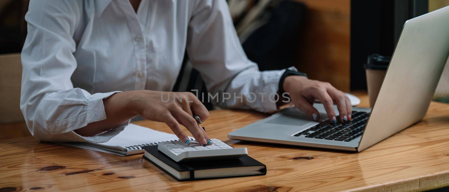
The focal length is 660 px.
The nearer to the camera, of the laptop keyboard and the disposable coffee cup, is the laptop keyboard.
Comparing the black notebook at (x=204, y=167) and the spiral notebook at (x=127, y=141), the more distant object is the spiral notebook.
The camera is separated from the white calculator by 0.93 m.
The camera sees point (x=167, y=64) at a depth of 1.46 m.
The distance between the lens and point (x=121, y=38) is 1.36 m.
The depth of point (x=116, y=75) is 1.37 m.
The vector from the laptop keyboard at (x=339, y=128) to the disposable coffee cup at (x=375, y=74) has a length of 0.25 m.
In this image, the depth of point (x=139, y=24) is roughly 1.37 m.
